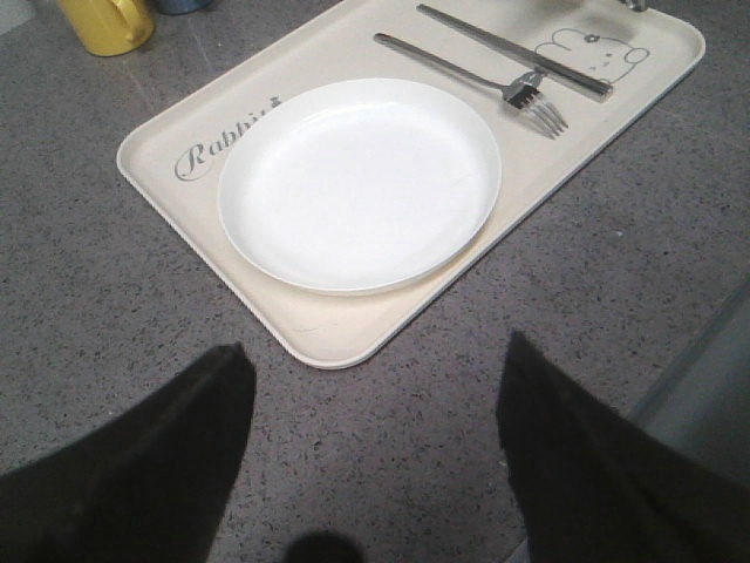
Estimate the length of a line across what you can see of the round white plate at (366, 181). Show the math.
True span ~ 18.0 cm
Edge pixels: (219, 200), (499, 172)
Span in pixels = sqrt((499 - 219)**2 + (200 - 172)**2) = 281 px
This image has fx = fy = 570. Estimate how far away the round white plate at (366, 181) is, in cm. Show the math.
Depth = focal length * true span / span in pixels = 570 * 18.0 / 281 = 36.5 cm
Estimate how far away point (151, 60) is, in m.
0.514
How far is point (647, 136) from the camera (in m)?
0.385
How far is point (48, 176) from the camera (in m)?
0.440
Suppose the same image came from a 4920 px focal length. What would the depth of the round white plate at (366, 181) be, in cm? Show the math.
Depth = focal length * true span / span in pixels = 4920 * 18.0 / 281 = 315.2 cm
